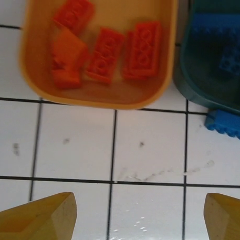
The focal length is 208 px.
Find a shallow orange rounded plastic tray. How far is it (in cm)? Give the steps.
Position in the image: (36, 79)
Edges: (19, 55), (173, 55)
Apparent span = 173 - 19 = 154 px
Physical span ≈ 16.2 cm
Distance from the camera = focal length · physical span / apparent span = 208 · 16.2 / 154 = 21.9 cm
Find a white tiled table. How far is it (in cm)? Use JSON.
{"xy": [75, 142], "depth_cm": 27.3}
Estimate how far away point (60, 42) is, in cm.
23.2
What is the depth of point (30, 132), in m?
0.268
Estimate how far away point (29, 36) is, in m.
0.221
